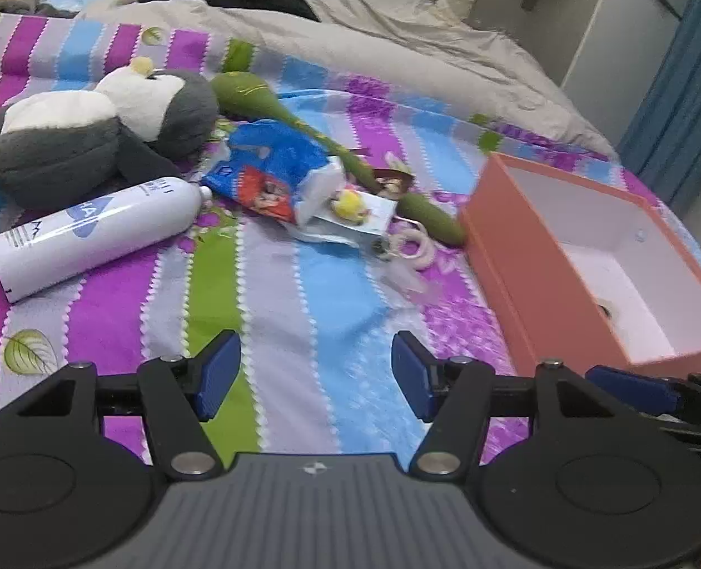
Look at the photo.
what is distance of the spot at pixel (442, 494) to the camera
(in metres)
0.056m
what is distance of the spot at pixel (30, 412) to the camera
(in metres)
0.066m
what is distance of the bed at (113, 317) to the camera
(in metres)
0.293m
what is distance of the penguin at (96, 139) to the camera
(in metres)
0.331m
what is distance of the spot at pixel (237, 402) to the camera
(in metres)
0.288m
